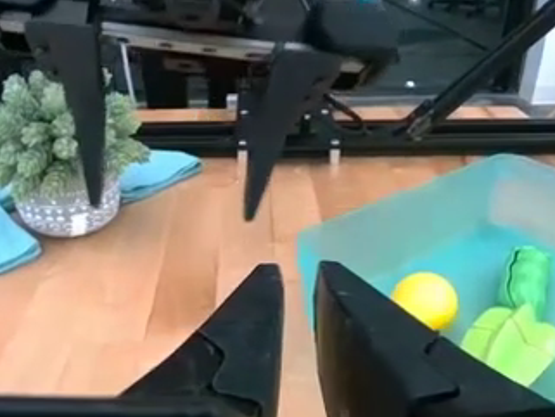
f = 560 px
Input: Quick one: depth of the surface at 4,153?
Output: About 17.0 in.
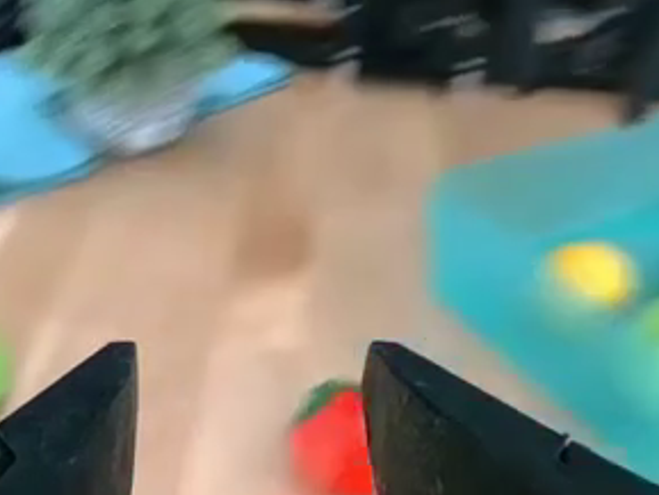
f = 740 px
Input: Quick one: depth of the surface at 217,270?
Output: About 17.2 in.
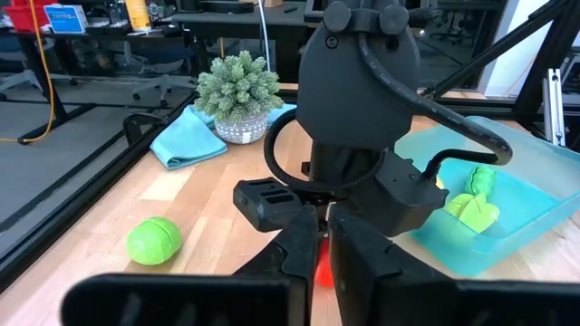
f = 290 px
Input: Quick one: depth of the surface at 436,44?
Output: About 130.8 in.
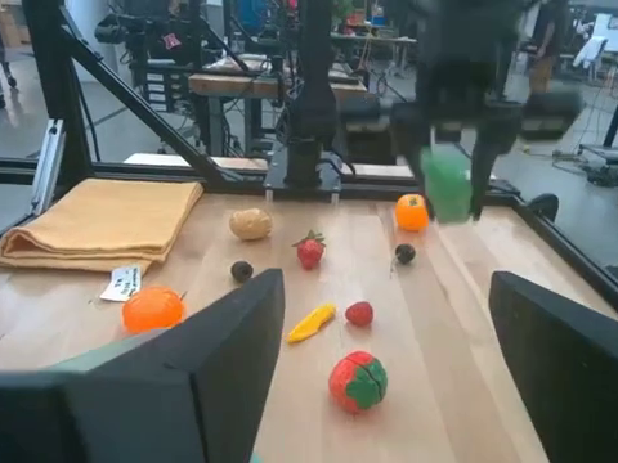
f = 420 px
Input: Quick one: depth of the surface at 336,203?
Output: About 26.9 in.
